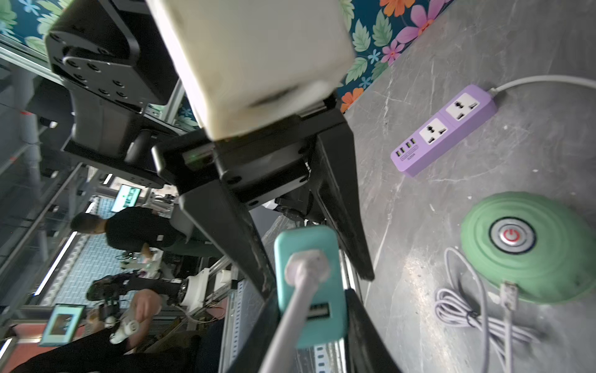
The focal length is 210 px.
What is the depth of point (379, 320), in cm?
34.3
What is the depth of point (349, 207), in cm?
11.5
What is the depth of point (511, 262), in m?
0.17
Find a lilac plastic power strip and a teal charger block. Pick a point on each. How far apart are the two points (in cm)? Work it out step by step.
Lilac plastic power strip: pixel (470, 109), depth ≈ 31.4 cm
Teal charger block: pixel (323, 329), depth ≈ 7.0 cm
Offset in the image plane ≈ 28.1 cm
Depth offset = 31.4 − 7.0 = 24.4 cm
Total distance = √(offset in the image plane² + depth offset²) = √(28.1² + 24.4²) = 37.2 cm
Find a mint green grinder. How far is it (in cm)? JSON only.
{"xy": [528, 242], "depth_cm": 16.6}
